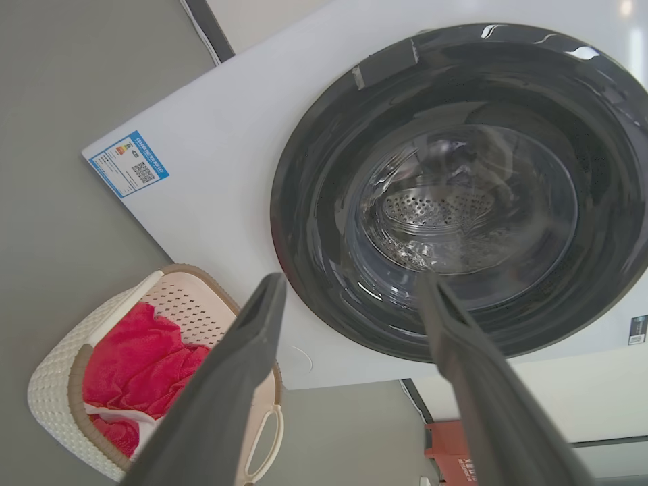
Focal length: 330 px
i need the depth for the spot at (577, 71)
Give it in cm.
Approx. 31.2 cm
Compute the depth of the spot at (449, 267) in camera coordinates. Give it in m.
Approx. 0.557 m
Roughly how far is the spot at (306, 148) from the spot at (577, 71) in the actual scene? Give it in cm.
Approx. 31.1 cm
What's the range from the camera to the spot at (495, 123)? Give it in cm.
Approx. 38.4 cm
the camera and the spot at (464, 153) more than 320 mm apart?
Yes
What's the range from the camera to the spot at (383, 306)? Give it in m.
Approx. 0.583 m
